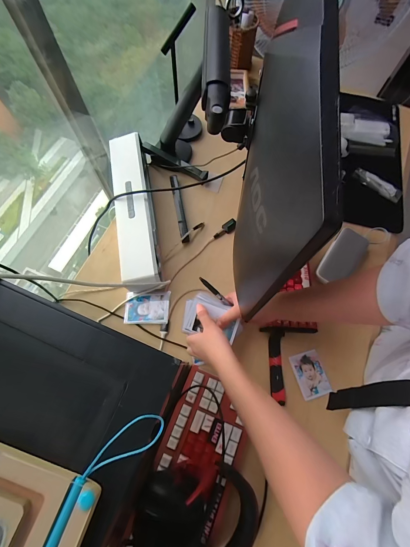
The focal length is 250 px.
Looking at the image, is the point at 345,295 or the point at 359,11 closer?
the point at 345,295

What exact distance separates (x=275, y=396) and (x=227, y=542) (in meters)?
0.241

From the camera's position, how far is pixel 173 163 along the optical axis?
0.666m

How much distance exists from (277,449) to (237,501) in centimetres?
24.8

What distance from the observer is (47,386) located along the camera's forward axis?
187mm

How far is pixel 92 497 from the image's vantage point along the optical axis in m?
0.157

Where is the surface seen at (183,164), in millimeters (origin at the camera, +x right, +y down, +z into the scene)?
(-57, -287, 665)

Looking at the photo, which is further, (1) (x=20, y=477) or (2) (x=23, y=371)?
(2) (x=23, y=371)

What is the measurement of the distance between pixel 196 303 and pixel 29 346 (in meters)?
0.335

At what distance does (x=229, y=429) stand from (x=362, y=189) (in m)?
0.692

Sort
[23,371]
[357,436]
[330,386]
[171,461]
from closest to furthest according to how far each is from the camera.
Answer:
[23,371] → [357,436] → [171,461] → [330,386]

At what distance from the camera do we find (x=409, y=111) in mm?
809

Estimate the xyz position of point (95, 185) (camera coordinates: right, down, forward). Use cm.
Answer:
(-39.3, -31.7, 90.2)

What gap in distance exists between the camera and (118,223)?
0.566 m

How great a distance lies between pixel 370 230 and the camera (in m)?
0.638

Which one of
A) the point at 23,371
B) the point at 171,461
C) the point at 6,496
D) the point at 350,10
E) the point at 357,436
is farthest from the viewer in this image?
the point at 350,10

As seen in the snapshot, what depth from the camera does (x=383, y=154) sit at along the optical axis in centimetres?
73.5

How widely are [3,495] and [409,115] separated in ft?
3.996

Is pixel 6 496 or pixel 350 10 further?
pixel 350 10

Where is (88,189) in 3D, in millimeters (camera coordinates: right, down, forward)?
(-414, -298, 893)

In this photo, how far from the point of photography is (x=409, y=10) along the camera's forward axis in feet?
2.189

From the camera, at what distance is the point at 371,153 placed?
731 millimetres

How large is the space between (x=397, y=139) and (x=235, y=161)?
1.601 ft
